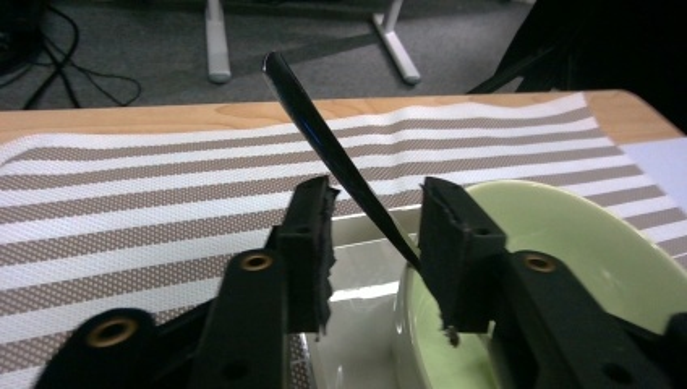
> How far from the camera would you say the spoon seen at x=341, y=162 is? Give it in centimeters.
8.5 centimeters
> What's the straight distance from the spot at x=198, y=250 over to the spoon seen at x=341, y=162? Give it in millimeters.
118 millimeters
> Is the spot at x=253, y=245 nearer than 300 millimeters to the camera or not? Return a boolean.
true
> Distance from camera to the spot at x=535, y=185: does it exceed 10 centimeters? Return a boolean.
true
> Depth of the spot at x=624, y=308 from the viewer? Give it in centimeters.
14.7 centimeters
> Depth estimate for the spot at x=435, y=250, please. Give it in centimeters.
8.9 centimeters
